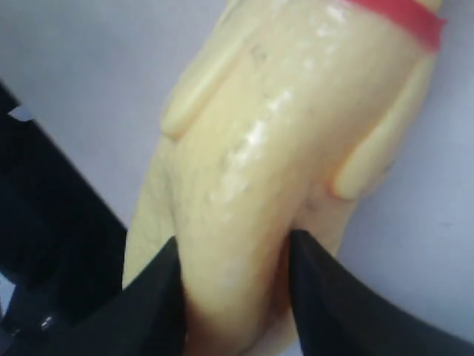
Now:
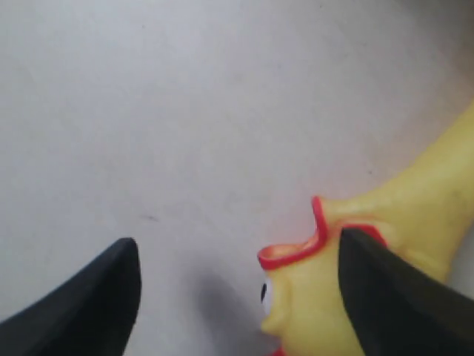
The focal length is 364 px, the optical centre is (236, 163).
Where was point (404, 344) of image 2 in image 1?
on the gripper
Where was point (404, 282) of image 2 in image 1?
on the gripper
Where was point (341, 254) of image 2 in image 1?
on the gripper
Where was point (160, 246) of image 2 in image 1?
out of view
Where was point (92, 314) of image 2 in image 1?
on the gripper
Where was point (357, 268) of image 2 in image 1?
on the gripper
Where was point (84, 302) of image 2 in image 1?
on the gripper
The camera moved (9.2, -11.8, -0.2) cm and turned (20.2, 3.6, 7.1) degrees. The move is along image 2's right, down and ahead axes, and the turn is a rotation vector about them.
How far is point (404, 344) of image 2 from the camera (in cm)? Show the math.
Match in image 1: it moves with the camera, so can't triangulate
Depth ≈ 7.9 cm
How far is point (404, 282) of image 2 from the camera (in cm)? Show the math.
Match in image 1: it moves with the camera, so can't triangulate
Depth ≈ 8.3 cm
